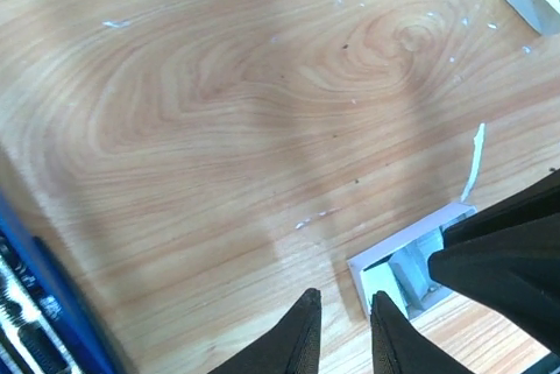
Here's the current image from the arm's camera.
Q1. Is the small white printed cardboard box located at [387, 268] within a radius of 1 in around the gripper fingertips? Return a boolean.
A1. False

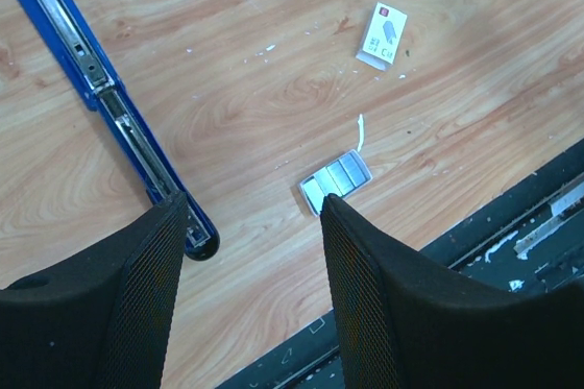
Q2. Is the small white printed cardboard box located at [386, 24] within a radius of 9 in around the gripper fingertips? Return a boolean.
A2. False

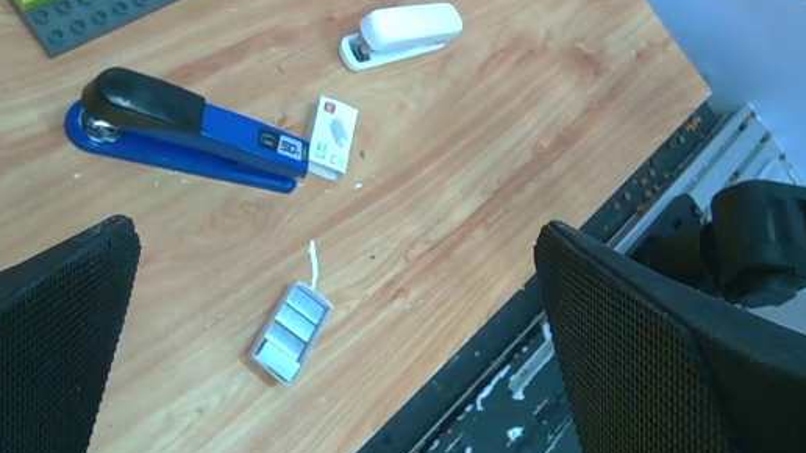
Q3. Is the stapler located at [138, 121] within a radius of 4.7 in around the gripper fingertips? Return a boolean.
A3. False

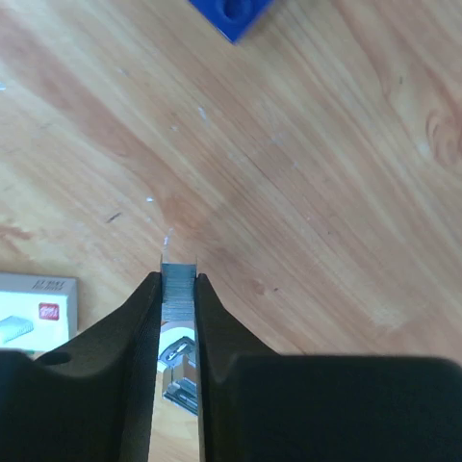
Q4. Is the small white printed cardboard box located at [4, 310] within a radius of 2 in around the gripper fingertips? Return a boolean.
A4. False

